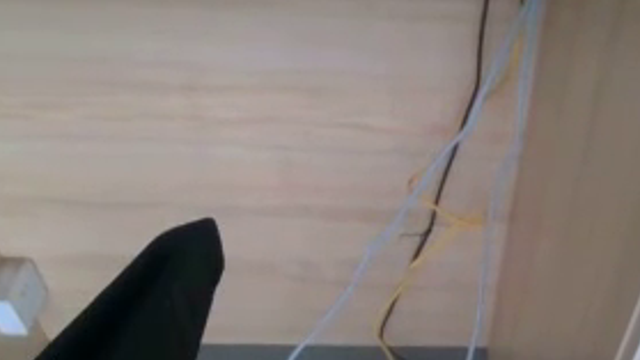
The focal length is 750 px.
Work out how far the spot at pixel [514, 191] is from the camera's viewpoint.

Roughly 103.3 centimeters.

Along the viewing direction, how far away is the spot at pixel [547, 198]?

80.7 centimeters from the camera.

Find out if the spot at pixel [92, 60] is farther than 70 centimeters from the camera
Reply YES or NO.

YES.

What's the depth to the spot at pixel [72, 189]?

About 119.8 centimeters.

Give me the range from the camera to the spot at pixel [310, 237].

About 120.5 centimeters from the camera.

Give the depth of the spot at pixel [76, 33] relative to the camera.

That's 102.3 centimeters.

